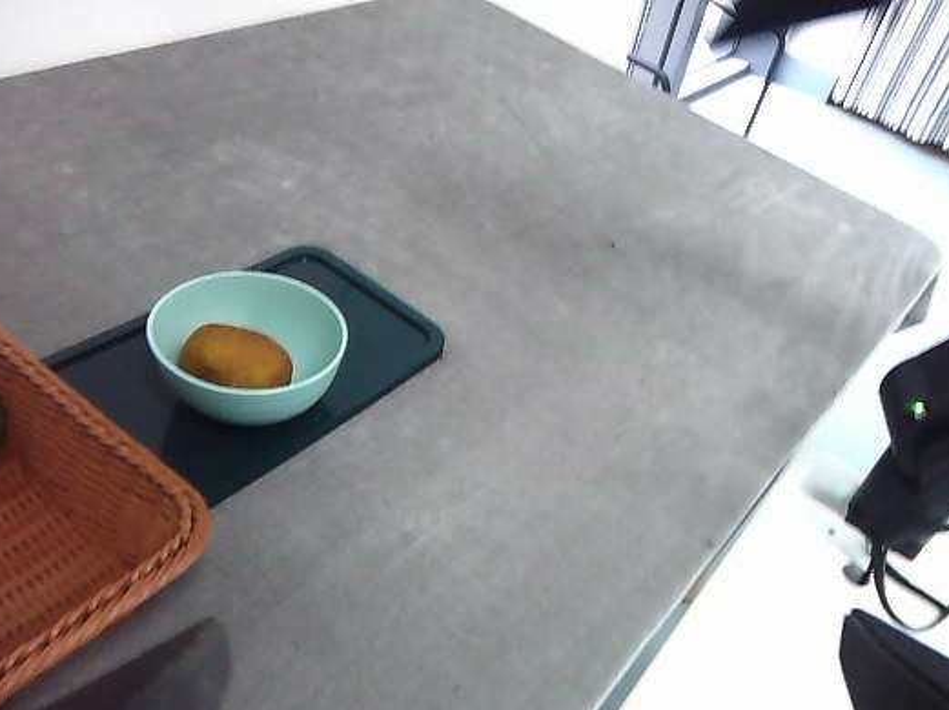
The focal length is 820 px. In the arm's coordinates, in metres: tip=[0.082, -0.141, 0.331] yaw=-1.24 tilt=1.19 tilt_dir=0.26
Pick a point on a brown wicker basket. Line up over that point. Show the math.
Brown wicker basket: pixel (73, 527)
Where the gripper would land: below the picture
Offset right in the picture ≈ -0.210 m
Offset up in the picture ≈ 0.235 m
Picture right, in the arm's axes = (cos(yaw), sin(yaw)) = (cos(-1.24), sin(-1.24)) = (0.325, -0.946)
Picture up, in the arm's axes = (-sin(yaw), cos(yaw)) = (0.946, 0.325)
Move = offset right * picture right + offset up * picture up = -0.210 * (0.325, -0.946) + 0.235 * (0.946, 0.325) = (0.154, 0.275) m
New position = tip + move = (0.082, -0.141) + (0.154, 0.275) = (0.236, 0.134) m
Distance to move = sqrt(0.154^2 + 0.275^2) = 0.315 m
Lined up to begin with (within 0.02 m)? 0.315 >= 0.02, so no
